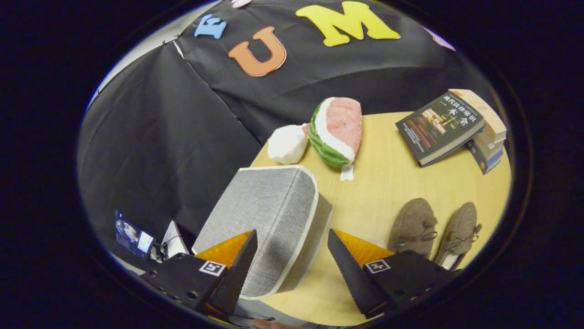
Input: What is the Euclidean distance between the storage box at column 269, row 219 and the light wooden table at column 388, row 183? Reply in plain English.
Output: I get 284 millimeters.
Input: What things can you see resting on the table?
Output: Grey fabric box, watermelon plush, white lump, books, shoes
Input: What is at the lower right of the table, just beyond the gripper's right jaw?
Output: It is a pair of brownish-grey shoes.
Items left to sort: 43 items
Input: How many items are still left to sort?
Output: 43 items
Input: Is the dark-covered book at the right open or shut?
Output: Shut
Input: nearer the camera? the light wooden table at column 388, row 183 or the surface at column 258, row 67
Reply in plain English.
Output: That would be the light wooden table at column 388, row 183.
